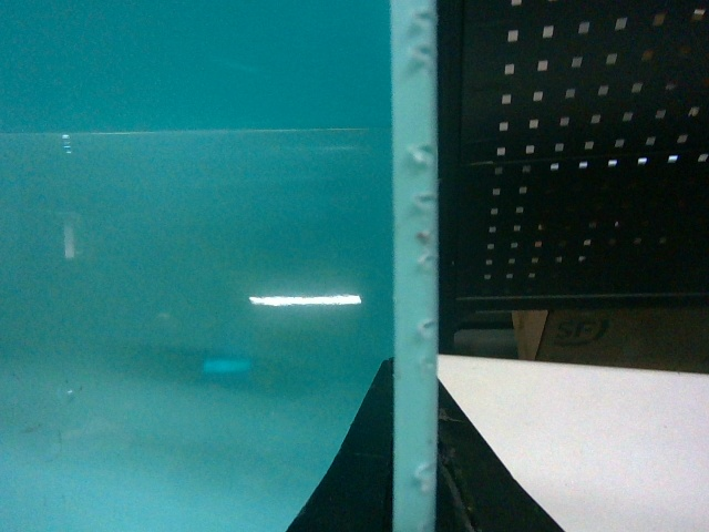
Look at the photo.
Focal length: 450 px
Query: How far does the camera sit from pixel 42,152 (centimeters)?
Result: about 18.5 centimeters
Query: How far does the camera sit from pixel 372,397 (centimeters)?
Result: about 8.5 centimeters
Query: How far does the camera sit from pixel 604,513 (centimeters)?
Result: about 34.5 centimeters
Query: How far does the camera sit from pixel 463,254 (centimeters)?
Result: about 70.1 centimeters
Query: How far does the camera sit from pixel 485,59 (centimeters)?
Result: about 51.1 centimeters
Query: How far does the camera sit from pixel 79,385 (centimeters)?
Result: about 17.8 centimeters
